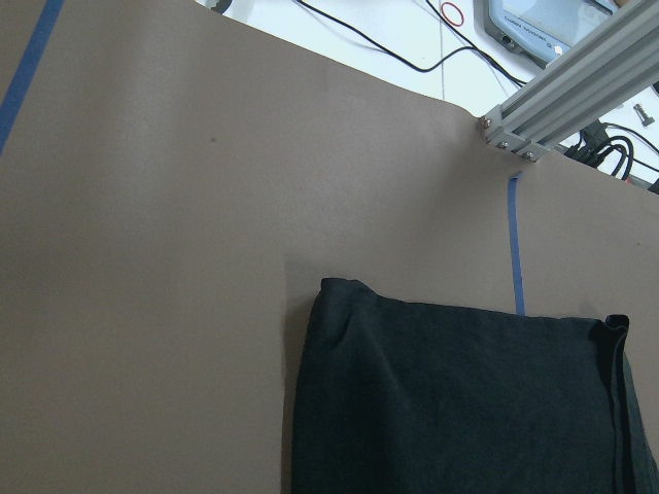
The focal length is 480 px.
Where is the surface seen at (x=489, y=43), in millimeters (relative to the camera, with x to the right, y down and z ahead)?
(239, -309, 716)

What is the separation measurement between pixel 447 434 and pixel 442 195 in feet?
0.641

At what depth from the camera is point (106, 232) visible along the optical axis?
11.26 inches

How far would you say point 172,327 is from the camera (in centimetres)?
28.3

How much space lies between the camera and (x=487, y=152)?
0.459 metres

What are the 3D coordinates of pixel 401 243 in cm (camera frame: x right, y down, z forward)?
(5.6, -0.5, 37.9)

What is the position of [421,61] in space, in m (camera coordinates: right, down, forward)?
(0.122, -0.250, 0.635)

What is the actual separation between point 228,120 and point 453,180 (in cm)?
20.3

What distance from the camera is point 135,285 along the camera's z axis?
0.283 metres

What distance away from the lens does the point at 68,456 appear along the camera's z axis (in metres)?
0.241

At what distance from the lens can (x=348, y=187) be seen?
37.5cm

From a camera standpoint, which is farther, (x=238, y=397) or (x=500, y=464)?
(x=500, y=464)

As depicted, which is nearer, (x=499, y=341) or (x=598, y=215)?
(x=499, y=341)

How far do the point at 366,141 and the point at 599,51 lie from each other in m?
0.187

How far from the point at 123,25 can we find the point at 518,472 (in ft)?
1.404

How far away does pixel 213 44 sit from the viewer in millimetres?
366

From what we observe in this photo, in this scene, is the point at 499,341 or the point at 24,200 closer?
the point at 24,200

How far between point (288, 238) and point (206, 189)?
65mm

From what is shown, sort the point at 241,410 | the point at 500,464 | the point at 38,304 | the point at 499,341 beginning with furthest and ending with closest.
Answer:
1. the point at 499,341
2. the point at 500,464
3. the point at 241,410
4. the point at 38,304

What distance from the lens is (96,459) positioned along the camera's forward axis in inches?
9.65

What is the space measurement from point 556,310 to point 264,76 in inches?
12.70

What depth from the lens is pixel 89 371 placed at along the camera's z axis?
25.7cm

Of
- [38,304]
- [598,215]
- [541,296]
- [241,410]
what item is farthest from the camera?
[598,215]
